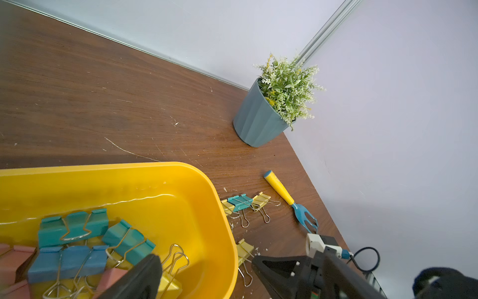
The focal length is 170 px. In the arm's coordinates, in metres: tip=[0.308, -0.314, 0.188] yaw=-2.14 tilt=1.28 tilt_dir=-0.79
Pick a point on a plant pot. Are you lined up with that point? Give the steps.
Plant pot: pixel (259, 125)
Spot straight below the gripper: (153, 292)
Error right in the image ≈ 0.119 m
Error up in the image ≈ 0.302 m
Image right, in the arm's axes = (cos(yaw), sin(yaw)) = (cos(-2.14), sin(-2.14)) = (-0.539, -0.842)
Image up, in the arm's axes = (-sin(yaw), cos(yaw)) = (0.842, -0.539)
Move = error right × image right + error up × image up = 0.119 × (-0.539, -0.842) + 0.302 × (0.842, -0.539) = (0.190, -0.263) m
New position = tip + move = (0.308, -0.314) + (0.190, -0.263) = (0.498, -0.577) m
Distance to move = √(0.190² + (-0.263)²) = 0.324 m
Lined up (within 0.02 m)? 0.324 ≥ 0.02, so no
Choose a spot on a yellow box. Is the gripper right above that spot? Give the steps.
Yellow box: pixel (163, 195)
Spot straight below the gripper: (153, 292)
Error right in the image ≈ -0.024 m (measured parallel to the ground, though from here the point appears right of the landing spot)
Error up in the image ≈ 0.109 m
Image right, in the arm's axes = (cos(yaw), sin(yaw)) = (cos(-2.14), sin(-2.14)) = (-0.539, -0.842)
Image up, in the arm's axes = (-sin(yaw), cos(yaw)) = (0.842, -0.539)
Move = error right × image right + error up × image up = -0.024 × (-0.539, -0.842) + 0.109 × (0.842, -0.539) = (0.105, -0.039) m
New position = tip + move = (0.308, -0.314) + (0.105, -0.039) = (0.413, -0.353) m
Distance to move = √(0.105² + (-0.039)²) = 0.112 m
Lined up (within 0.02 m)? 0.112 ≥ 0.02, so no
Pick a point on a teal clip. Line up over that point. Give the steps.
Teal clip: pixel (82, 225)
Spot straight below the gripper: (153, 292)
Error right in the image ≈ -0.093 m
Error up in the image ≈ 0.047 m
Image right, in the arm's axes = (cos(yaw), sin(yaw)) = (cos(-2.14), sin(-2.14)) = (-0.539, -0.842)
Image up, in the arm's axes = (-sin(yaw), cos(yaw)) = (0.842, -0.539)
Move = error right × image right + error up × image up = -0.093 × (-0.539, -0.842) + 0.047 × (0.842, -0.539) = (0.090, 0.053) m
New position = tip + move = (0.308, -0.314) + (0.090, 0.053) = (0.398, -0.261) m
Distance to move = √(0.090² + 0.053²) = 0.104 m
Lined up to begin with (within 0.02 m)? 0.104 ≥ 0.02, so no
